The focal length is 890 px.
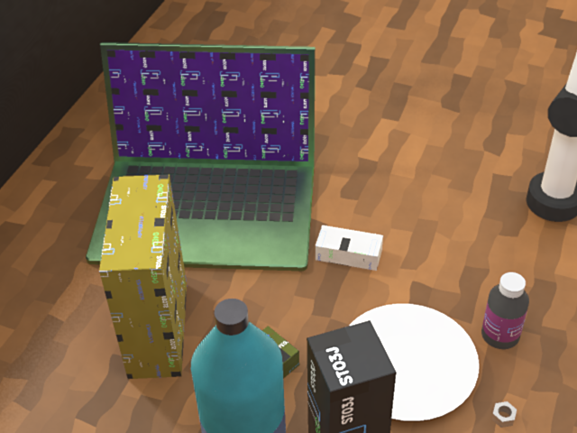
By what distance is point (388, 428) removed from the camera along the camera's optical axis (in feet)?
3.07

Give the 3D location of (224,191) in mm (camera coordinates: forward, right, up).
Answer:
(1347, -96, 37)

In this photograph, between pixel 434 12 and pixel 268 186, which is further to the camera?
pixel 434 12

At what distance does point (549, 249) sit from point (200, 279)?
19.55 inches

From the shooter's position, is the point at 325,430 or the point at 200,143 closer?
the point at 325,430

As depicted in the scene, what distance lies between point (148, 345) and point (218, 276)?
195 millimetres

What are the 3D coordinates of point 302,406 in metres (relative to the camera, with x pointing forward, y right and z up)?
(1.093, 0.017, -0.232)

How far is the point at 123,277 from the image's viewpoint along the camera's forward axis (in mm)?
991

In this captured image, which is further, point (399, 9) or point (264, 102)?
point (399, 9)

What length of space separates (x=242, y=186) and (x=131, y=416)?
1.347ft

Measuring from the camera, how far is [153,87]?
1336 millimetres

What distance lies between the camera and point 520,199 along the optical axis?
1338mm

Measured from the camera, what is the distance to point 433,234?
1293 mm

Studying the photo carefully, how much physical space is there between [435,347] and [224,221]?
0.36 meters

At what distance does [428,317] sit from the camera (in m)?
1.16

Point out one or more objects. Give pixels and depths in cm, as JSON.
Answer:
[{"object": "box", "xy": [349, 247], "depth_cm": 123.6}, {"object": "nut", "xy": [507, 409], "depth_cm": 107.4}, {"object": "plate", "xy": [425, 359], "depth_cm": 113.2}]

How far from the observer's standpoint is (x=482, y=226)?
130.0cm

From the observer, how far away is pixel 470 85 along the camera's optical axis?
1541 millimetres
